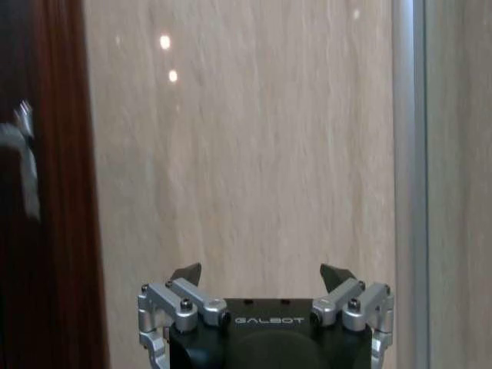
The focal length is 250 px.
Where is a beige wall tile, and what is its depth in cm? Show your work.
Location: (246, 154)
Edge pixels: (97, 184), (392, 180)
Size in the image = √((392 - 97)² + (184 - 180)²) = 295 px
True size ≈ 47.2 cm
Distance = focal length × true size / size in the image = 250 × 47.2 / 295 = 40.0 cm
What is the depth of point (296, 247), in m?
0.397
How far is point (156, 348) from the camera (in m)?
0.139
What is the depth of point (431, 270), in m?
0.409
